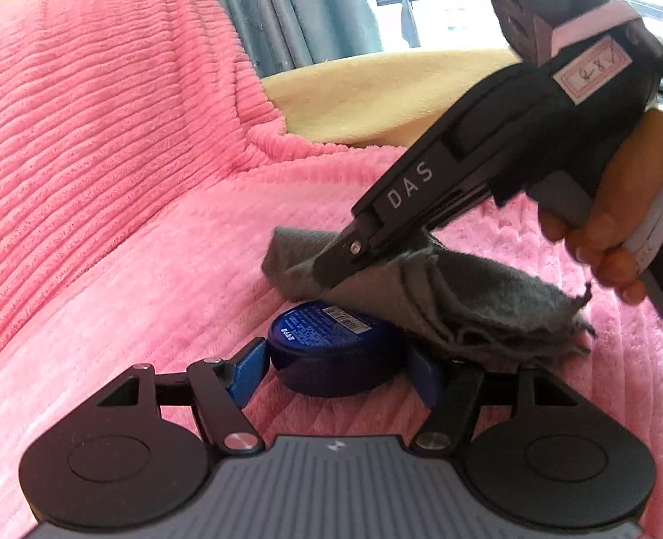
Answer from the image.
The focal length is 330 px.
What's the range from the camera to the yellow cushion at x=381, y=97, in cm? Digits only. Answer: 40.0
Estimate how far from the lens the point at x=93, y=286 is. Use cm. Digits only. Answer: 28.3
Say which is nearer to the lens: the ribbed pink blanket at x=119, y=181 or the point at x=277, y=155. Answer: ribbed pink blanket at x=119, y=181
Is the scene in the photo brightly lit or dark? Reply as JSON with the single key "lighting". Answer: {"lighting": "bright"}
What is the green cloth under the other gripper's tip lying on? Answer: The cloth is grey; it's on the pink fabric and the round tin.
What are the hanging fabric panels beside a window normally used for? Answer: Curtains are normally used to block light and give privacy.
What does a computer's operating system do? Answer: It manages the computer's hardware and lets other programs run on it.
